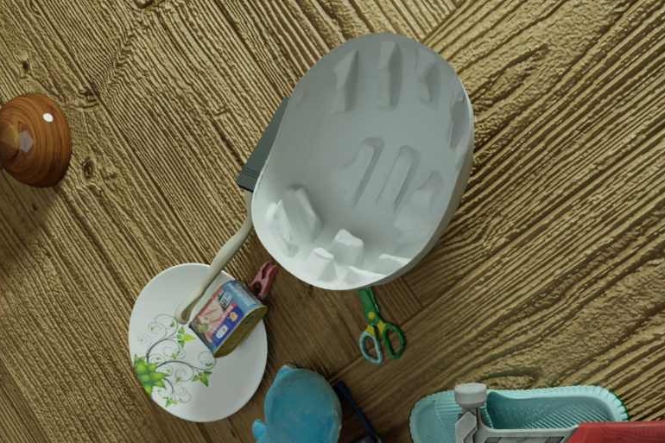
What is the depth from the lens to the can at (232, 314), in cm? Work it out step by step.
Edges: (202, 342), (252, 292)
True size parallel to the image plane ≈ 9.7 cm
Size in pixels = √((252 - 202)² + (342 - 292)²) = 71 px
Focal length ≈ 790 px
Distance = focal length × true size / size in pixels = 790 × 9.7 / 71 = 107.9 cm
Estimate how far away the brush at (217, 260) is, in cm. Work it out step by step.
Edges: (252, 192), (176, 321)
True size parallel to the image plane ≈ 20.3 cm
Size in pixels = √((252 - 176)² + (321 - 192)²) = 150 px
Distance = focal length × true size / size in pixels = 790 × 20.3 / 150 = 106.9 cm
